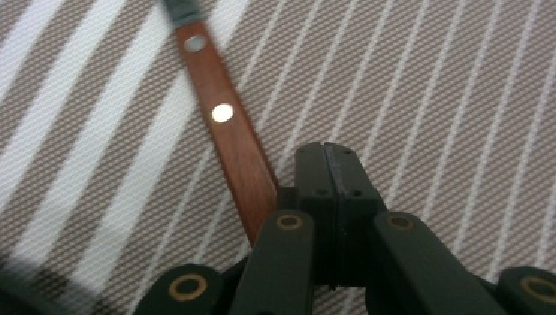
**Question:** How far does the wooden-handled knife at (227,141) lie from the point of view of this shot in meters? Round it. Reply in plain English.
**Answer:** I'd say 0.10 m.

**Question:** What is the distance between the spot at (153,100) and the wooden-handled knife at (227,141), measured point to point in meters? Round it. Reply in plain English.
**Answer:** Close to 0.04 m.

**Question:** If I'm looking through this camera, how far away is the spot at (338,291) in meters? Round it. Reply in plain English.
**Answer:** It's 0.11 m away.

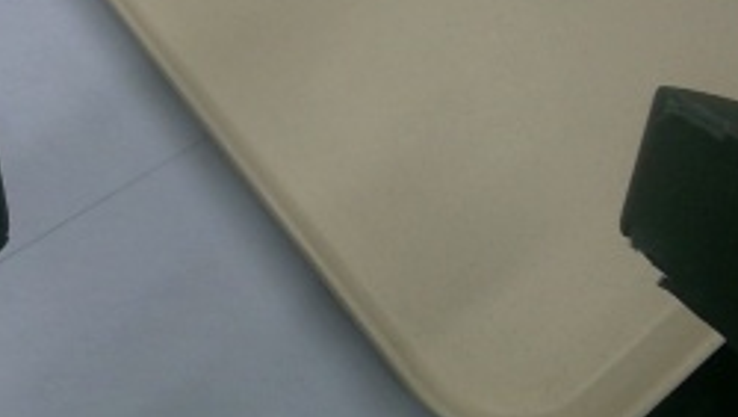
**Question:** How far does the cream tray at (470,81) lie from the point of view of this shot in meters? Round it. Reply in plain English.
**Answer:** I'd say 0.20 m.

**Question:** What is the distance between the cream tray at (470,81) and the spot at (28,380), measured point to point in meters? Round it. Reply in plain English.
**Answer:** Close to 0.15 m.

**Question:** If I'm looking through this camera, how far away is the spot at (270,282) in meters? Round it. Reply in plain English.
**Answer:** It's 0.17 m away.

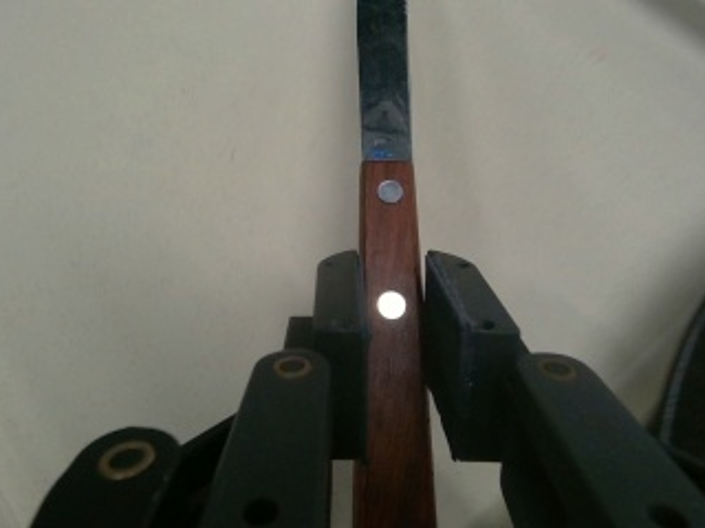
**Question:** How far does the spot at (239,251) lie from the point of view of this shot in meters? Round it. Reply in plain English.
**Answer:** I'd say 0.15 m.

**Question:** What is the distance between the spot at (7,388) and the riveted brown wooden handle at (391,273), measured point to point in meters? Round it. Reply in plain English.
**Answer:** Close to 0.12 m.

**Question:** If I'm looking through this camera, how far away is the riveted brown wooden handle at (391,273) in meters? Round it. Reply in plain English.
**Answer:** It's 0.10 m away.

